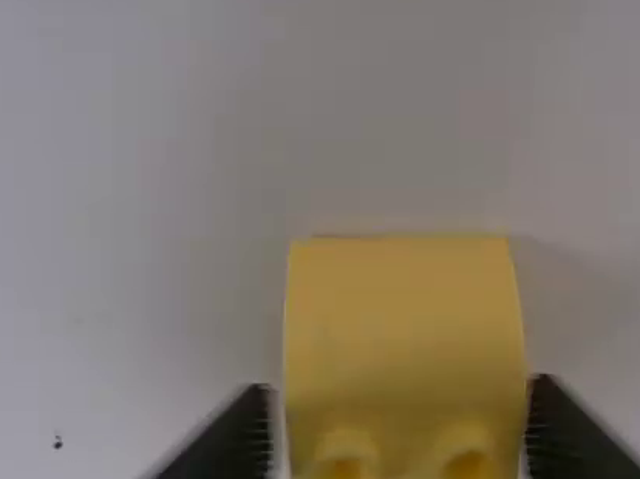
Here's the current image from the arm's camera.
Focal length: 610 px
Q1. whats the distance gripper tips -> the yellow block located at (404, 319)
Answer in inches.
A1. 1.0 in.

